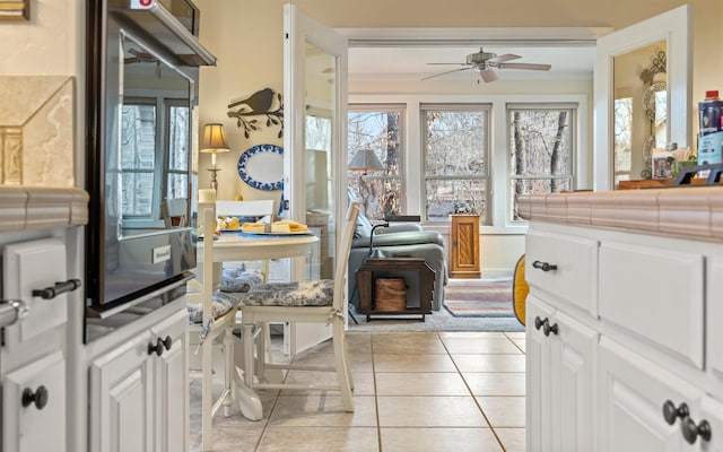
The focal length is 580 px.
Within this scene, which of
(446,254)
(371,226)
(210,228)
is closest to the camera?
(210,228)

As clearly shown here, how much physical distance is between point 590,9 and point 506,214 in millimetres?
3909

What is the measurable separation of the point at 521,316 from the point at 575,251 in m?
2.56

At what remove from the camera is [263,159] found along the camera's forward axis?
4281mm

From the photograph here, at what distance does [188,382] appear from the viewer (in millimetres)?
1506

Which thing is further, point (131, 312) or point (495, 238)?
point (495, 238)

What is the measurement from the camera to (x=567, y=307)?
1.29m

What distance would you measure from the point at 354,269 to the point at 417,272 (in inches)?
21.9

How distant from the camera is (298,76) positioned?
11.7 feet

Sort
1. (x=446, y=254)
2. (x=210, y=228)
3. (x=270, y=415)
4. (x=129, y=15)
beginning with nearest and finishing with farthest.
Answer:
(x=129, y=15) → (x=210, y=228) → (x=270, y=415) → (x=446, y=254)

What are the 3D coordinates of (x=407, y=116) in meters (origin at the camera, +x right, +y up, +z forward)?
(0.61, 1.46, 7.73)

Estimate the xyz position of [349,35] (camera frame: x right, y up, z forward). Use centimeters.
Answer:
(-9, 140, 426)

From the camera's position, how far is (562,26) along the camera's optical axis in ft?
13.9

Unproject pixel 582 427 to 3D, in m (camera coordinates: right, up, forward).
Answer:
(0.45, -0.41, 1.17)

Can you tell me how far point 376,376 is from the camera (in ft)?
10.4

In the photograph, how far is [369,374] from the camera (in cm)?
322

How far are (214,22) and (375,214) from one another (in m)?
4.10

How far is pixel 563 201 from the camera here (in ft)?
4.22

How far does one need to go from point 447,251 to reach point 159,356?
663 centimetres

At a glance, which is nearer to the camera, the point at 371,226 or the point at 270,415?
the point at 270,415

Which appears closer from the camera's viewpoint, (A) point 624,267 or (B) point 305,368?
(A) point 624,267

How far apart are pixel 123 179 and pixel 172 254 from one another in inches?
11.8

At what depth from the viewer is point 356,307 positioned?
491cm
